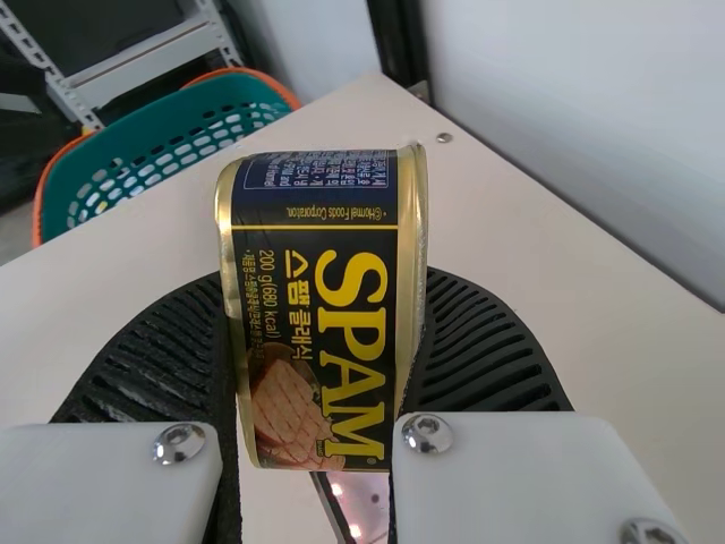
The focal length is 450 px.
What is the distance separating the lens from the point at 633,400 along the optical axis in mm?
244

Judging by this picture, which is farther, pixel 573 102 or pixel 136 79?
pixel 136 79

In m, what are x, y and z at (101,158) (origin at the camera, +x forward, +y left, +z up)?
(0.654, 0.389, 0.168)

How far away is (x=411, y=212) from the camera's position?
0.302 feet

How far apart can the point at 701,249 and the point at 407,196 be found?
296mm

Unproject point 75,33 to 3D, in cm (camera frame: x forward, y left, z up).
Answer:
(115.9, 75.9, 62.7)

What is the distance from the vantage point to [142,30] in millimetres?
1212

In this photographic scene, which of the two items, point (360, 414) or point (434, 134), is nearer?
point (360, 414)

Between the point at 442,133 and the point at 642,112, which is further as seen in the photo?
the point at 442,133

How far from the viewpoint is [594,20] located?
0.284 metres

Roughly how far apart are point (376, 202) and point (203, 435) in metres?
0.054

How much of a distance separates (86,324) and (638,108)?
47.2cm

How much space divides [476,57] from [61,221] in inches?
22.52

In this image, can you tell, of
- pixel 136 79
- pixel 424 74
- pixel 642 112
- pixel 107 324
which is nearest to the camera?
pixel 642 112

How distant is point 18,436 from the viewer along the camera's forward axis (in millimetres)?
62

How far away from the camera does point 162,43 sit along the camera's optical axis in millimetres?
1175

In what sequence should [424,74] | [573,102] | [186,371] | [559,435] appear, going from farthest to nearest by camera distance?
1. [424,74]
2. [573,102]
3. [186,371]
4. [559,435]

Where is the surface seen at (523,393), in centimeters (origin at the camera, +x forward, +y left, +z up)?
(7.9, -2.9, -2.2)

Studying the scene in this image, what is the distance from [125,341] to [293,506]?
20.7 cm

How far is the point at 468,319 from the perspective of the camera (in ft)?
0.321

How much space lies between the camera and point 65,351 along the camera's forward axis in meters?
0.387

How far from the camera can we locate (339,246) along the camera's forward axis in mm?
94

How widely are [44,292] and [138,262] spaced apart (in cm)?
10.7
